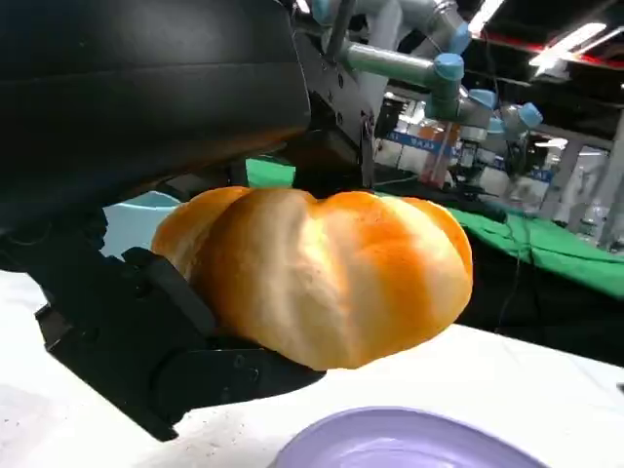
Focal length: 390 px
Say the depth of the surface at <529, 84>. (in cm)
Somewhere near 529.1 centimeters.
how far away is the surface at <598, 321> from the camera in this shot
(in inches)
Somewhere near 27.2 inches.
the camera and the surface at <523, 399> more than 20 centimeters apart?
Yes.
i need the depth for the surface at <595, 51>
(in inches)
173.5 inches.
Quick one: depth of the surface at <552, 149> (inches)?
Around 221.8 inches.
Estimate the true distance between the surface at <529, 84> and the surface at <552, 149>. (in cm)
104.4 centimeters
